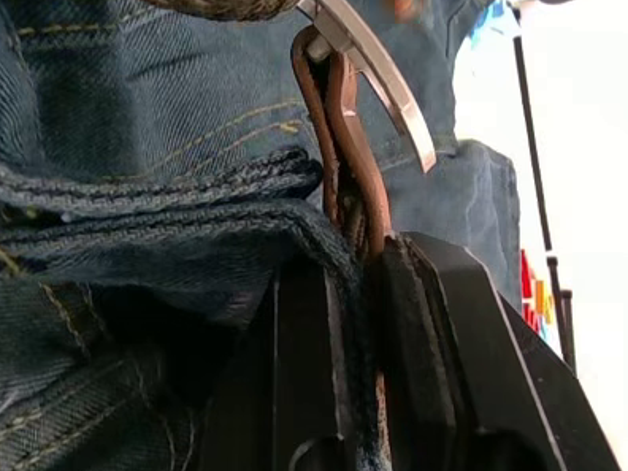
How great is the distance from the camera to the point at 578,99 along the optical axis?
0.62 meters

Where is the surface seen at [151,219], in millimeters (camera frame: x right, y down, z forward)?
(-21, -2, 81)

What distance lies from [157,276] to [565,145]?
24.04 inches

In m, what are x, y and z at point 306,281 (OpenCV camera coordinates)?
(-0.001, 0.006, 0.079)

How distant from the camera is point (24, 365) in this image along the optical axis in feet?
0.33

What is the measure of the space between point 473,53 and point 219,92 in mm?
360

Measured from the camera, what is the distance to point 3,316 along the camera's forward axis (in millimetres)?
99

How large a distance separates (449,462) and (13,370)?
74mm

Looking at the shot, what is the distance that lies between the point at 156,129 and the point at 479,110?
1.243 ft

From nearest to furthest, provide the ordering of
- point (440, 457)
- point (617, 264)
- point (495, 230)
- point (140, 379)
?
point (440, 457) → point (140, 379) → point (495, 230) → point (617, 264)

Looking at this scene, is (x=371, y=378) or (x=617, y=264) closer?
(x=371, y=378)

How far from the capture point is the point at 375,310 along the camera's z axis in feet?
0.27

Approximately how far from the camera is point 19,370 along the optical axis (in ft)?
0.33

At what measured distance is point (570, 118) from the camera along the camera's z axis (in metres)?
0.62

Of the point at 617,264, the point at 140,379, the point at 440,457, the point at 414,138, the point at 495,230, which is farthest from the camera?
the point at 617,264

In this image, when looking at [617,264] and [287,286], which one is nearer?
[287,286]

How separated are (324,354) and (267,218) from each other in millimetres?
23

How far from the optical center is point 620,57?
0.59 metres

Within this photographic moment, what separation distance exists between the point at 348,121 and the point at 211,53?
0.10 metres

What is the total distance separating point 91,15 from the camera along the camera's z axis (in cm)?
12.1

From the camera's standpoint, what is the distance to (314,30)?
8.9cm

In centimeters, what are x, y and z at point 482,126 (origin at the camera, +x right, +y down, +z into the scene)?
(13.2, -8.6, 49.0)

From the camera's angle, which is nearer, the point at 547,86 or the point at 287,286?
the point at 287,286
